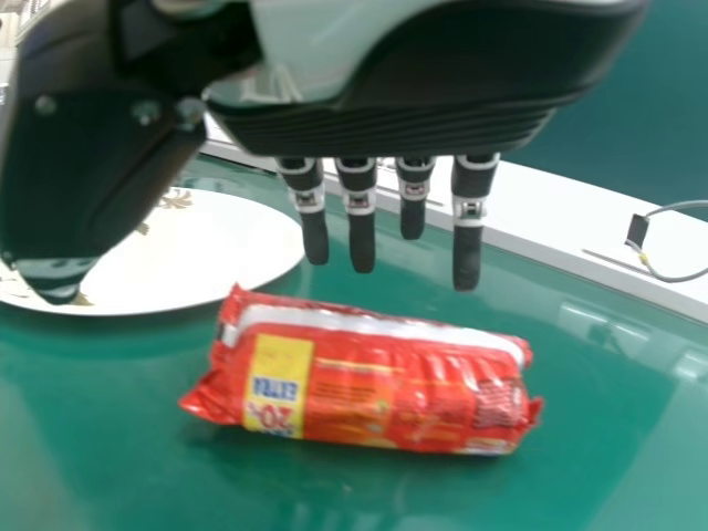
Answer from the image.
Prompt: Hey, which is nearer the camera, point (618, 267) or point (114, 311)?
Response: point (114, 311)

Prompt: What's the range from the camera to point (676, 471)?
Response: around 167 millimeters

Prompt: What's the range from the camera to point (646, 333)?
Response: around 319 millimeters

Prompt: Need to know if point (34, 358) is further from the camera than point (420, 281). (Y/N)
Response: N

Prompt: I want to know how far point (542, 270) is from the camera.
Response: around 430 millimeters

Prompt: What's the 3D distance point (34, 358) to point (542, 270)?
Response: around 444 millimeters

